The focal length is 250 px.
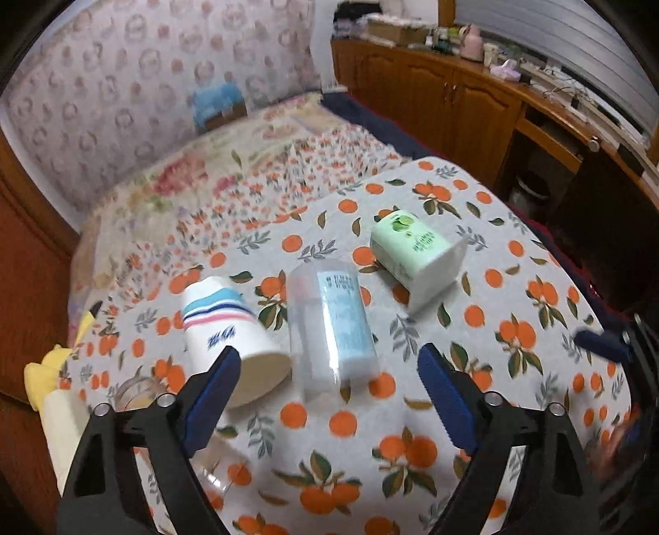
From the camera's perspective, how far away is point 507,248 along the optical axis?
226mm

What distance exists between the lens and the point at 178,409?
0.067m

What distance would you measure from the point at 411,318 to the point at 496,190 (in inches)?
50.90

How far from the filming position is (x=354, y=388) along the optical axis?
0.592 ft

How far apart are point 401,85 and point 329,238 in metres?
1.524

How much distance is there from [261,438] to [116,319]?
0.769 feet

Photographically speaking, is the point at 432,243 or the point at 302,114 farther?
the point at 302,114

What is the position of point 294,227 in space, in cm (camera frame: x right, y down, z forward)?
(-3.7, -5.5, 26.3)

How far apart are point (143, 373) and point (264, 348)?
17.2cm

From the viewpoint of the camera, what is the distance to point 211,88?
1253 millimetres

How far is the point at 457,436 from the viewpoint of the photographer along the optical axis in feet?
0.224

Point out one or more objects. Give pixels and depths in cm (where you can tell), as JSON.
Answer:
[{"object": "cream cup", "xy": [61, 428]}, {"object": "orange-print tablecloth", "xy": [514, 329], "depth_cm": 18.4}, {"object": "blue label", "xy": [333, 324], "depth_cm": 15.0}, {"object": "yellow cloth", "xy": [41, 375]}, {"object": "square green-and-white cup", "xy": [416, 255], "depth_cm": 16.8}, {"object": "clear glass", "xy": [136, 390]}]

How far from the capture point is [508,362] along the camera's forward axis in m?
0.171

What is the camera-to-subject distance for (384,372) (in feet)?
0.603

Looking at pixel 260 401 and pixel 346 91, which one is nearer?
pixel 260 401

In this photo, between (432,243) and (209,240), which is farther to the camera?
(209,240)

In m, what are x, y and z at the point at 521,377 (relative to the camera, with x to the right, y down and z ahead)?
(0.168, 0.086, 0.162)

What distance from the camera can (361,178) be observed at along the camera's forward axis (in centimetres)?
68.0
